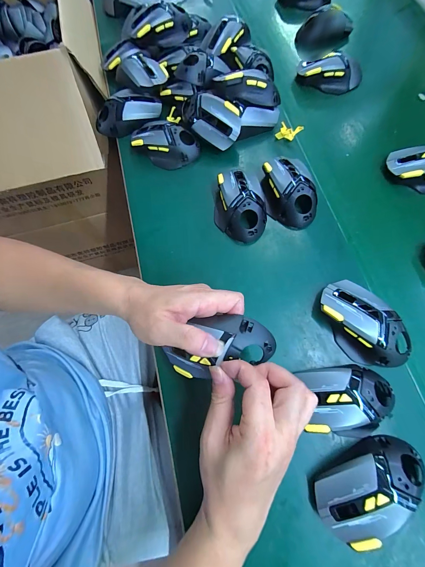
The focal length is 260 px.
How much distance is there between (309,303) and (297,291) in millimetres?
22

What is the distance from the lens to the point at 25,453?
0.787 feet

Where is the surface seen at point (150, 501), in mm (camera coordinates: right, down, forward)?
(-87, 305, 356)

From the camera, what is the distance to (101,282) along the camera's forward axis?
283 millimetres

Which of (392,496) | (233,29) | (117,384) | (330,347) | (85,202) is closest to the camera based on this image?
(392,496)

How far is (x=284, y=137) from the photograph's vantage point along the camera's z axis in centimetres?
42.3

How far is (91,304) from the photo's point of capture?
0.29 metres

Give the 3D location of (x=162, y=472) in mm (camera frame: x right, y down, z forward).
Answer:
(-74, 277, 374)

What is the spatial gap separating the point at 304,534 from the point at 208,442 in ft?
0.53

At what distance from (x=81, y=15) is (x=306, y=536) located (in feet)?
3.73

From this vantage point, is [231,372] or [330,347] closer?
[231,372]

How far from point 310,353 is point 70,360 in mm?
357

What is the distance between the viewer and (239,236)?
36.7 cm

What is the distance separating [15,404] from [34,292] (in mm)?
125

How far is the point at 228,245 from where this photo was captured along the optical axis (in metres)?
0.38

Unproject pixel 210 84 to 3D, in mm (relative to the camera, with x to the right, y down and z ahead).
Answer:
(-4, -320, 411)

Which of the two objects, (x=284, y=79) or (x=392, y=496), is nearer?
(x=392, y=496)

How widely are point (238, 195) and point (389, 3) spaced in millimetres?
695

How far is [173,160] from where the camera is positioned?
41.9 cm

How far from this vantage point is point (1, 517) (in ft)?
0.64

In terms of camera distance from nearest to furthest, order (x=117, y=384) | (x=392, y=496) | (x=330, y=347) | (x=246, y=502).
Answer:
(x=246, y=502)
(x=392, y=496)
(x=330, y=347)
(x=117, y=384)

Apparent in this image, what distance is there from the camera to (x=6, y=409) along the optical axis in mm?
273

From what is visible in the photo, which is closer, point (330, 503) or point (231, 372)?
point (231, 372)
